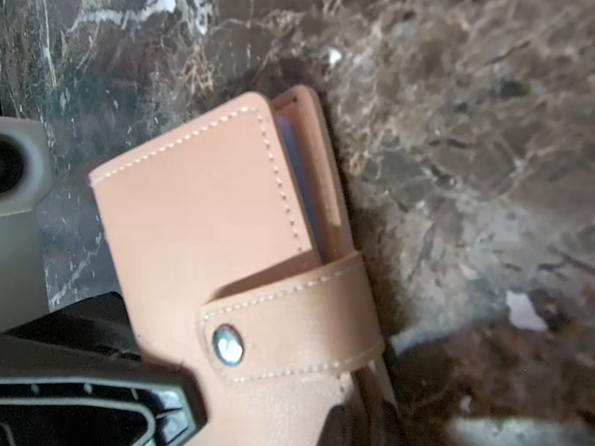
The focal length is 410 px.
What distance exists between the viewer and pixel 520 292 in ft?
0.23

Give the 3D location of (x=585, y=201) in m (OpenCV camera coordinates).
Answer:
(0.046, -0.003, 0.059)

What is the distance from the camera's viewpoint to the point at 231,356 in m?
0.10

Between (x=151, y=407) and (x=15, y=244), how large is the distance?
0.310ft

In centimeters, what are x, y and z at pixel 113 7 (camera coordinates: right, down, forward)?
(-8.6, -9.7, 20.4)

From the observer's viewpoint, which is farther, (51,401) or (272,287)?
(51,401)

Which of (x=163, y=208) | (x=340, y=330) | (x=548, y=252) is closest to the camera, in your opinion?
(x=548, y=252)

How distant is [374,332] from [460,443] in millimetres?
28

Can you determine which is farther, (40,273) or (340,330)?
(40,273)

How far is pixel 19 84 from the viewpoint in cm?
39.3

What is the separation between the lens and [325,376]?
9.2 cm

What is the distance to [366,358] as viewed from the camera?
0.295 ft

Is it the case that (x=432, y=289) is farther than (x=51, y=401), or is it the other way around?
(x=51, y=401)

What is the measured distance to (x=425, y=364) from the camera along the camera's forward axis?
8.9cm

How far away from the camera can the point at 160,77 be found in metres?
0.17

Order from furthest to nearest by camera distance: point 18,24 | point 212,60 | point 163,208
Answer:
1. point 18,24
2. point 212,60
3. point 163,208

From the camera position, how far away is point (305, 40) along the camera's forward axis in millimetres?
105

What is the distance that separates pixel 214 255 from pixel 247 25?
65mm

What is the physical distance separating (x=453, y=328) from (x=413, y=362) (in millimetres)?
15

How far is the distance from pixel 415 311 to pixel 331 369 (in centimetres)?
2.2

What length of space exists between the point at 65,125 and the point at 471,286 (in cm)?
29.7

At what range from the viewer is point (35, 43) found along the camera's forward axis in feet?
1.09

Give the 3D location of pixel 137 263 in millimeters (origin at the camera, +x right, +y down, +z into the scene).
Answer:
(-44, 10, 126)
